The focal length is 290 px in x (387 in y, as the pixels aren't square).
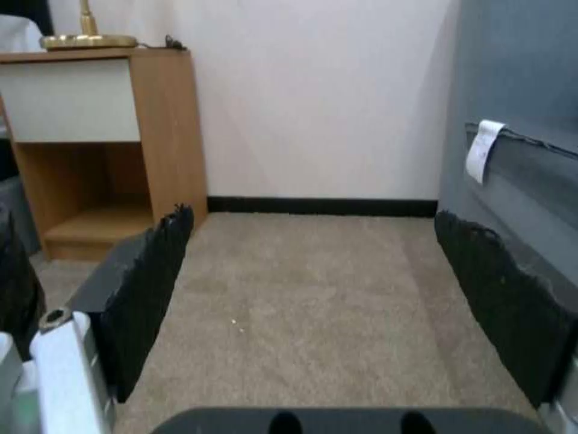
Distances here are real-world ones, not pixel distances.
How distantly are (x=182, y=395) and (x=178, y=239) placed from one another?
489 mm

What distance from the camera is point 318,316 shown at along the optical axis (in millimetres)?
656

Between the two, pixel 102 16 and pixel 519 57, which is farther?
pixel 102 16

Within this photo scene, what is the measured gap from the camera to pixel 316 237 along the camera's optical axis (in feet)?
3.050

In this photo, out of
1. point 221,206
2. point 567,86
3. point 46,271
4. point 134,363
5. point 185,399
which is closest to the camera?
point 134,363

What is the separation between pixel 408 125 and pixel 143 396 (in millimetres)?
892

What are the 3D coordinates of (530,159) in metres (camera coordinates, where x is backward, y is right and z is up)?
(-0.462, 0.384, 0.069)

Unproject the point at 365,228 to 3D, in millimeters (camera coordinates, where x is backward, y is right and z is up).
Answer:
(-957, 247, -28)

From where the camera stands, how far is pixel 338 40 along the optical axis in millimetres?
901

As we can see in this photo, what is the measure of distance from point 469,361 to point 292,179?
0.667 metres

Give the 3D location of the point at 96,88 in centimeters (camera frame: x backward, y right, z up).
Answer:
(-69.9, -46.5, 23.2)

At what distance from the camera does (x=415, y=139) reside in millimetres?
944

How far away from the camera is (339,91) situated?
0.940 metres

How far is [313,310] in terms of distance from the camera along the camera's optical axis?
0.674 m

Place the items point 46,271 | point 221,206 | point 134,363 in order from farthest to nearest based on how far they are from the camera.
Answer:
point 221,206 > point 46,271 > point 134,363

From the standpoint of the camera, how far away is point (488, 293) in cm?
9.5

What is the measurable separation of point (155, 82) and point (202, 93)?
0.809 feet

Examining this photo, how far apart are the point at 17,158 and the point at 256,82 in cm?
68.3

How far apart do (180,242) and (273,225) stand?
0.896 m

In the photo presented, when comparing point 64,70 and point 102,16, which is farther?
point 102,16

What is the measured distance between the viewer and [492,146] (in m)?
0.558

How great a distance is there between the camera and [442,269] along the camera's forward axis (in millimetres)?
770

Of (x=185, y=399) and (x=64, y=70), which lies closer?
(x=185, y=399)
